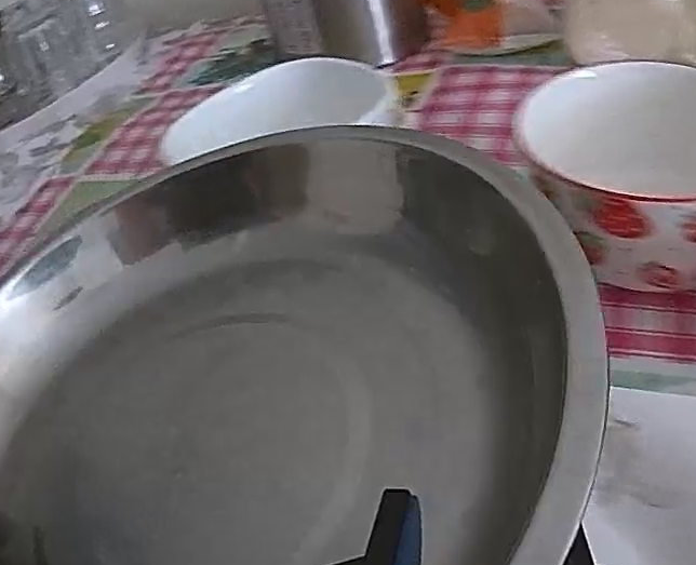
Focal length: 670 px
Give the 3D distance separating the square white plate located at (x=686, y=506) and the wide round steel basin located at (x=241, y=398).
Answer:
13.4 cm
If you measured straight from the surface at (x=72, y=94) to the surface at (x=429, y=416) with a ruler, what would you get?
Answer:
56.0 cm
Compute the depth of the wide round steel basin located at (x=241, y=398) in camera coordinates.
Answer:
18.8 cm
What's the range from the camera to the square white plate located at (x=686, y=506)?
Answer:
16.7 cm
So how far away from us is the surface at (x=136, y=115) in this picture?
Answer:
52.2 cm
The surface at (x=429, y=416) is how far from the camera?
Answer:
16.0 cm
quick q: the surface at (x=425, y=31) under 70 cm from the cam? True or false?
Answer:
true
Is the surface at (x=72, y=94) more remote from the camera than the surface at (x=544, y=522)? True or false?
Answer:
true
